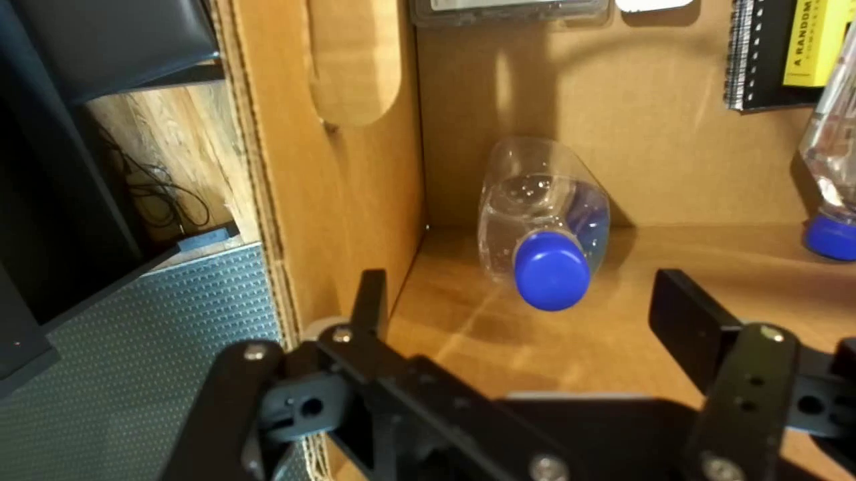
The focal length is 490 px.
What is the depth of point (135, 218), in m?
1.431
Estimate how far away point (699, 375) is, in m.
0.134
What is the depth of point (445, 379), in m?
0.092
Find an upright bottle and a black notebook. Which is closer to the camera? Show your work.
Upright bottle: pixel (536, 200), depth ≈ 25.9 cm
Black notebook: pixel (768, 60), depth ≈ 31.4 cm
Comparison: 25.9 < 31.4
Answer: upright bottle
